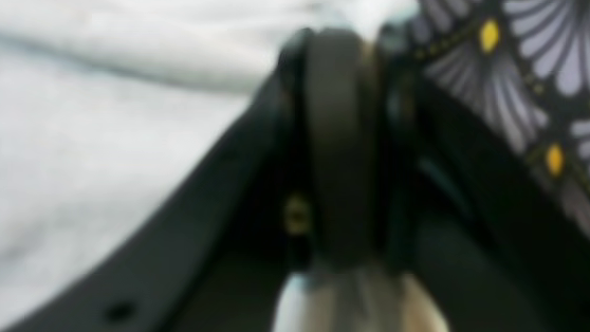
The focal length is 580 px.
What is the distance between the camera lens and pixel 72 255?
119 mm

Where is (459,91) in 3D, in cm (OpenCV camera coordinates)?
(3.4, -1.5, 11.5)

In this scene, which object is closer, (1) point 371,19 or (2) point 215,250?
(2) point 215,250

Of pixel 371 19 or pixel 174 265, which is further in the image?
pixel 371 19

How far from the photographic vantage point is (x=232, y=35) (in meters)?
0.113

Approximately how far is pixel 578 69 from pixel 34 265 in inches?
4.59

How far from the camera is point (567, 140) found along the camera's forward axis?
4.45 inches

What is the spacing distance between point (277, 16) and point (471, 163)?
5.3 centimetres

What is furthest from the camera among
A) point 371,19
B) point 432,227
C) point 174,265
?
point 371,19

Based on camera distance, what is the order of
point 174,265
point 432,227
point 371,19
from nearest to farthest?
point 174,265 < point 432,227 < point 371,19

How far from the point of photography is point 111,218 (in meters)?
0.116

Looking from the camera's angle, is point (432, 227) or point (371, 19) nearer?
point (432, 227)

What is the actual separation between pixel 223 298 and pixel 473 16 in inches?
3.06

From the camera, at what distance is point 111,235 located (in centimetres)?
11.6

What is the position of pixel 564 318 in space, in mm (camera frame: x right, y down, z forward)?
(26, 15, 56)

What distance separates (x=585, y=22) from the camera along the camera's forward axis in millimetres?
112

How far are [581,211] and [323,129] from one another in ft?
0.192

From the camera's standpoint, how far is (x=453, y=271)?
83 millimetres

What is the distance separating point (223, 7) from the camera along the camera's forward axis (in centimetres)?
11.4

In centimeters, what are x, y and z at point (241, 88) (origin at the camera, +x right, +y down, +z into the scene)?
(-1.0, -1.5, 11.3)

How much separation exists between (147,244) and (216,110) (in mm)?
47

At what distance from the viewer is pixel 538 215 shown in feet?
0.229

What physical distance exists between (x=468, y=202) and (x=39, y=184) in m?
0.084
